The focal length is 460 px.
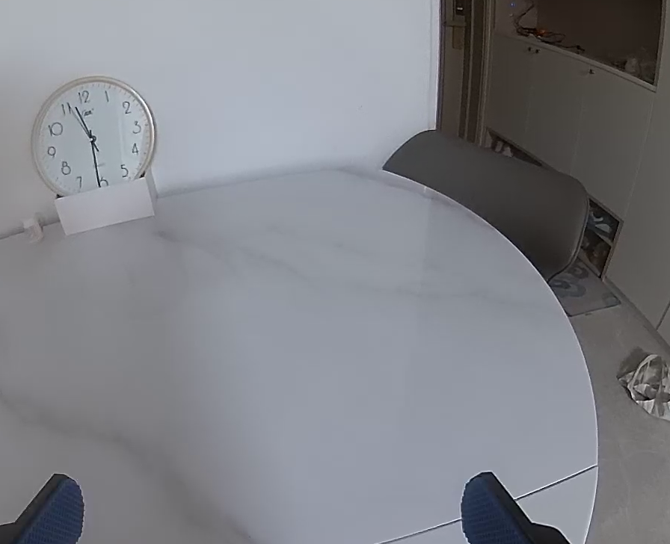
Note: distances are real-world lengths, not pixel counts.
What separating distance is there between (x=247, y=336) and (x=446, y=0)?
2538 millimetres

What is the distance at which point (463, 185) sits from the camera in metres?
0.906

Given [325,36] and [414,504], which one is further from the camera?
[325,36]

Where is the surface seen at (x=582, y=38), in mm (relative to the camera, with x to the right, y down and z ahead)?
(1154, -1113, 1698)

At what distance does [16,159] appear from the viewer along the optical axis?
72.6 cm

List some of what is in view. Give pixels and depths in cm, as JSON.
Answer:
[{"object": "crumpled white bag", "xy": [665, 390], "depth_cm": 131.2}, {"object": "grey chair", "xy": [496, 193], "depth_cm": 86.4}]

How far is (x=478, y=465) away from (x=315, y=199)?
57.9 cm

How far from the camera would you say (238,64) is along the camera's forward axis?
31.74 inches

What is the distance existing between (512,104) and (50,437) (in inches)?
101.13

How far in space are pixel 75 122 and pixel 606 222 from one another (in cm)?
205.4

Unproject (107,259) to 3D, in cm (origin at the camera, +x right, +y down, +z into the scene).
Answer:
(-37.9, -3.1, 70.8)

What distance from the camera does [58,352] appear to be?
530 mm

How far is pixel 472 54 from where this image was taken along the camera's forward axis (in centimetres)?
246.5

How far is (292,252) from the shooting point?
711 mm

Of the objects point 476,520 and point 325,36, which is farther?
point 325,36

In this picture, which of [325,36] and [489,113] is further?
[489,113]

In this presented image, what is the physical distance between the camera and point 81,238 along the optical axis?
0.772m

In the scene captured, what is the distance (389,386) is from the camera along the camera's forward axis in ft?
1.641
